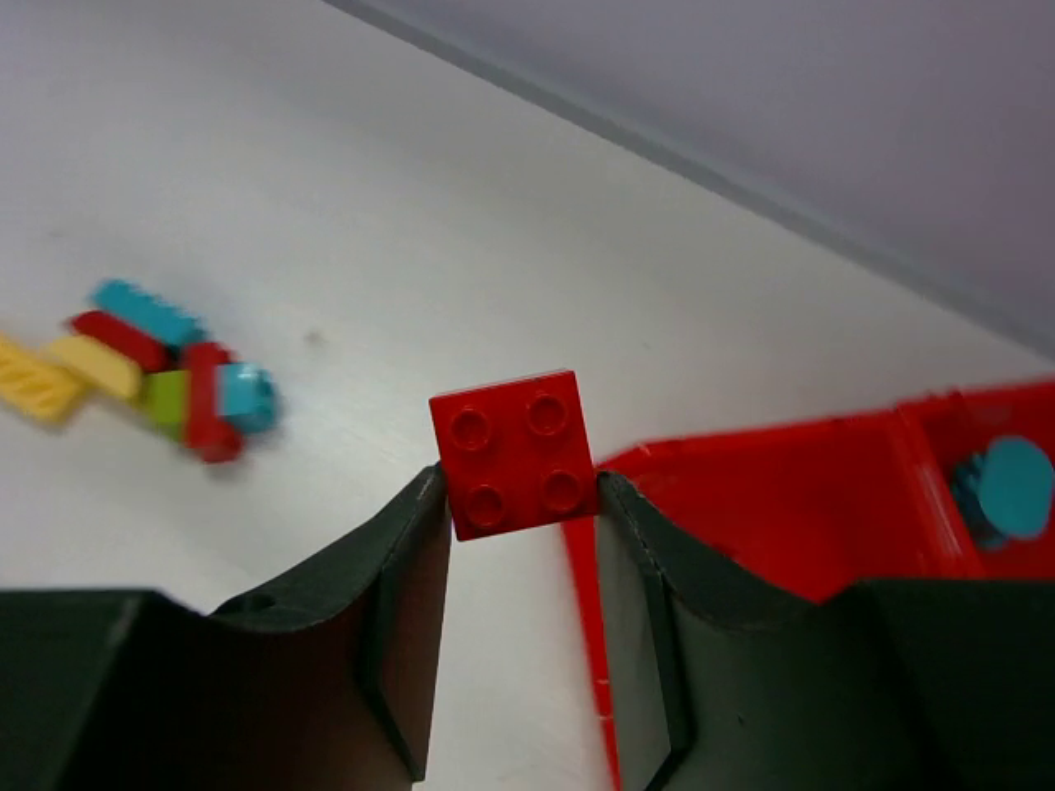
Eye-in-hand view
Moving at the same steady speed straight from the camera, which could the gripper reach first, the smaller lime brick seen at column 167, row 388 or the red lego seen at column 515, row 449?
A. the smaller lime brick B. the red lego
Answer: B.
If the arms must not cross, with one working from the image's left and the other from its right, which object goes to the right arm, the cyan lego seen at column 170, row 325 or the red lego seen at column 515, row 449?
A. the red lego B. the cyan lego
Answer: A.
If a waterline drawn on the image rose steadily from its bottom edge, which of the cyan lego seen at column 170, row 325 or the red lego seen at column 515, row 449 would it reach first?
A. the red lego B. the cyan lego
Answer: A.
Suppose you skip the smaller lime brick seen at column 167, row 388 except when it is nearer the camera than the red lego seen at column 515, row 449. Do you skip the smaller lime brick seen at column 167, row 388?
A. no B. yes
Answer: B.
Suppose the red lego seen at column 515, row 449 slid a tiny bit left within the picture. Would its on-screen distance from the cyan lego seen at column 170, row 325 grow?
A. yes B. no
Answer: B.
The smaller lime brick seen at column 167, row 388 lands on which side, left or right, if the image is flipped top-to-bottom?
A. left B. right
Answer: A.
